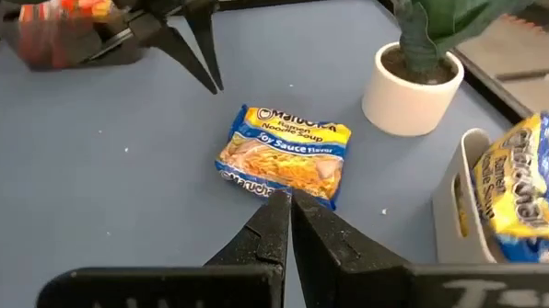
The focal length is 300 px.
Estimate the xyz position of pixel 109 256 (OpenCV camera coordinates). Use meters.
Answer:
(-0.154, 0.096, 0.272)

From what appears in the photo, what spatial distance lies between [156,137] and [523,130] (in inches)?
14.49

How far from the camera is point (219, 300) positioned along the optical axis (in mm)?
36

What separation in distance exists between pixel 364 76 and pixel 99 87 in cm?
39.7

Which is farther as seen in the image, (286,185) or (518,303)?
(286,185)

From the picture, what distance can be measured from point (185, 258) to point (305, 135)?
0.174 m

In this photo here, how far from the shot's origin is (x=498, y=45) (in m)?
2.167

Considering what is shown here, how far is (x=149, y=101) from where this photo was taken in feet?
1.366

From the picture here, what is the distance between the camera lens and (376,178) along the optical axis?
33.5 cm

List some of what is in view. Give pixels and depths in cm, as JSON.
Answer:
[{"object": "packet", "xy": [518, 189], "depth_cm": 21.2}]

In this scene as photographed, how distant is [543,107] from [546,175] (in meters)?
2.054

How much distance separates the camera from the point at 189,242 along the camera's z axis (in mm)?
283

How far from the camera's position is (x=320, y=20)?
0.578 m

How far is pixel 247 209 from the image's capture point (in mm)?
308

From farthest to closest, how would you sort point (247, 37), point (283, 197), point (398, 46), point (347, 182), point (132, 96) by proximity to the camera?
point (247, 37), point (132, 96), point (398, 46), point (347, 182), point (283, 197)

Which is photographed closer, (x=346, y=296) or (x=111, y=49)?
(x=346, y=296)

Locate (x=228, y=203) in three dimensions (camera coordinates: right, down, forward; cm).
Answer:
(-4.8, 5.2, 31.1)

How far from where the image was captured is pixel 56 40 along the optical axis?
429mm
